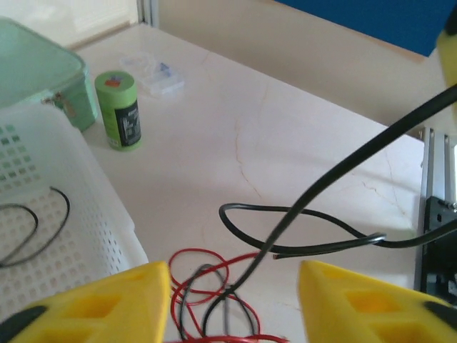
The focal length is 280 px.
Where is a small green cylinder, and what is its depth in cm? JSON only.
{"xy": [115, 86], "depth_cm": 35.1}
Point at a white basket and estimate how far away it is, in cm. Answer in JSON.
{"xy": [45, 153], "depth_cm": 32.9}
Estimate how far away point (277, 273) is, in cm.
33.7
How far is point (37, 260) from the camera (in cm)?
29.8
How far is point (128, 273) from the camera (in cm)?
8.2
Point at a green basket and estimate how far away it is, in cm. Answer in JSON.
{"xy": [40, 71], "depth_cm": 37.5}
